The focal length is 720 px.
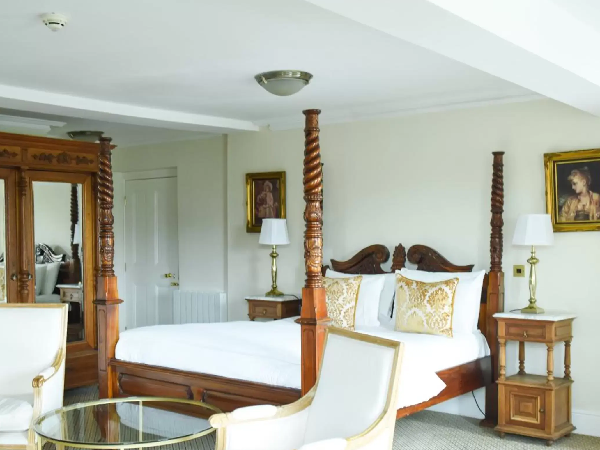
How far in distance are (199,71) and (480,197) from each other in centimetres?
228

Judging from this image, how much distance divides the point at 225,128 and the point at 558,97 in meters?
3.07

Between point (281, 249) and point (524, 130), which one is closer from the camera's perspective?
point (524, 130)

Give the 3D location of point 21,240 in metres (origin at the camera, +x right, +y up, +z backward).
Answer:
(-2.25, -0.13, -5.78)

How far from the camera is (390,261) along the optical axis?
580 cm

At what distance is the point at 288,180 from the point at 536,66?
329 centimetres

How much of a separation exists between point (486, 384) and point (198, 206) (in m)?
3.47

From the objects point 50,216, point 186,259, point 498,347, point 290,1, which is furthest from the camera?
point 186,259

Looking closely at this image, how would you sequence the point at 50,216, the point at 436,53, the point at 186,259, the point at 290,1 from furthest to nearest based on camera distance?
1. the point at 186,259
2. the point at 50,216
3. the point at 436,53
4. the point at 290,1

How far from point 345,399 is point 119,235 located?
18.8ft

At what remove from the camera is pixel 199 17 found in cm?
337

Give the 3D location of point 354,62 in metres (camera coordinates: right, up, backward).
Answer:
(0.32, 0.96, -4.32)

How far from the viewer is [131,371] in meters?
4.62

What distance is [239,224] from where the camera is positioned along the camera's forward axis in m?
6.81

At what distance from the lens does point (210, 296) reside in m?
7.08

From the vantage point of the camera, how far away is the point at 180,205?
7.42 metres

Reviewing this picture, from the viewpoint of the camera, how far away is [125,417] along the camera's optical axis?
3.56 meters

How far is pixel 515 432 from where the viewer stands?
15.4ft

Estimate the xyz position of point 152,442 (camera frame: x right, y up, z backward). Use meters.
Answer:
(-0.64, -0.95, -3.11)

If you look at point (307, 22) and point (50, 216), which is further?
point (50, 216)

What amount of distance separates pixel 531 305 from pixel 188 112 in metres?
3.06

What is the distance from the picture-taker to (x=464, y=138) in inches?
215

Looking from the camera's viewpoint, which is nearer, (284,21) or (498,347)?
(284,21)
